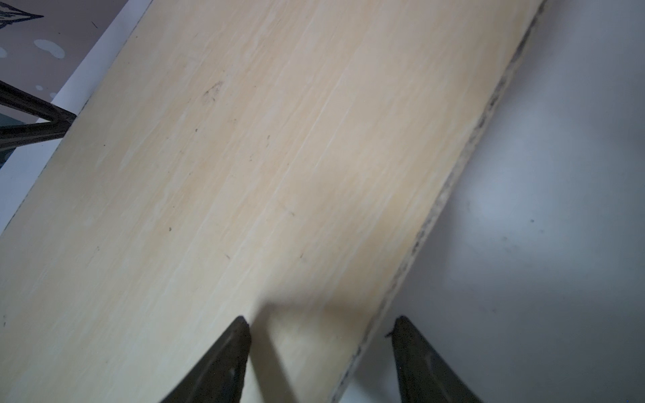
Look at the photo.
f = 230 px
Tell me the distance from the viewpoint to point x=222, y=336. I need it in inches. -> 3.2 in
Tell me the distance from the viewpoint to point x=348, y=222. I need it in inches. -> 3.6 in
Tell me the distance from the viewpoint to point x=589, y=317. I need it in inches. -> 3.2 in
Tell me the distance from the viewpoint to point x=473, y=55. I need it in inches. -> 3.3 in
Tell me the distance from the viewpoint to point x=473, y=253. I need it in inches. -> 3.9 in
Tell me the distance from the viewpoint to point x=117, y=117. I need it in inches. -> 6.9 in
